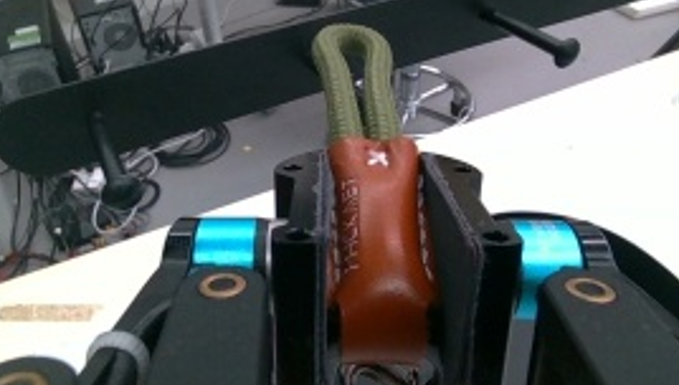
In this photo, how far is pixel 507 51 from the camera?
188.1cm

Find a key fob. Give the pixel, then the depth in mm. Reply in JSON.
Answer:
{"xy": [371, 239], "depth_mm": 91}

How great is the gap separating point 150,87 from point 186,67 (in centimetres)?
1.2

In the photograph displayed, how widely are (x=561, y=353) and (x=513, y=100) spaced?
5.563 ft

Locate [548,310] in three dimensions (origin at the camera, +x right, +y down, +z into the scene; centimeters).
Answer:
(2.5, 1.4, 6.7)

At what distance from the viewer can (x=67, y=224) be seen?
127.3 centimetres

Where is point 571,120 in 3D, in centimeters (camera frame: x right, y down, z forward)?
(20.1, -6.3, 48.2)

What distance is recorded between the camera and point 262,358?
0.057 meters

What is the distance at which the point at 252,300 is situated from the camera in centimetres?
6.6

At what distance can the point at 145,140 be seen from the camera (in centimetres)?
16.3

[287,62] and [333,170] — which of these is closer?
[333,170]

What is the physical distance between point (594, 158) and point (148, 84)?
0.358m

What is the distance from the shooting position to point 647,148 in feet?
1.385

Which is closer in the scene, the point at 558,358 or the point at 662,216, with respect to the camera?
the point at 558,358

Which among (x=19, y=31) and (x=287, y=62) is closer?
(x=287, y=62)

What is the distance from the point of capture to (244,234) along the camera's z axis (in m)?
0.084

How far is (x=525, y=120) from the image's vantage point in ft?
1.593

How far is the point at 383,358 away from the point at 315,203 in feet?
0.088
